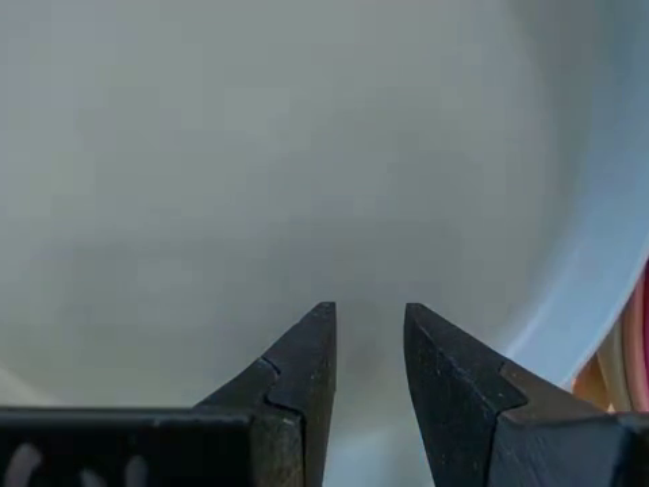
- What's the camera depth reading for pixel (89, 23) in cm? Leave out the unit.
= 10.2
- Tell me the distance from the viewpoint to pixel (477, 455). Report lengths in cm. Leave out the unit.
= 6.5
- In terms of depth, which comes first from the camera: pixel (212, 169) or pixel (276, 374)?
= pixel (276, 374)
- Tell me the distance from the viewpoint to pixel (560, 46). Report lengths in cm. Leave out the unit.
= 11.6
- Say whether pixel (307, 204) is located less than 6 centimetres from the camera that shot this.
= No
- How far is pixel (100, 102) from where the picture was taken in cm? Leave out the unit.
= 10.7
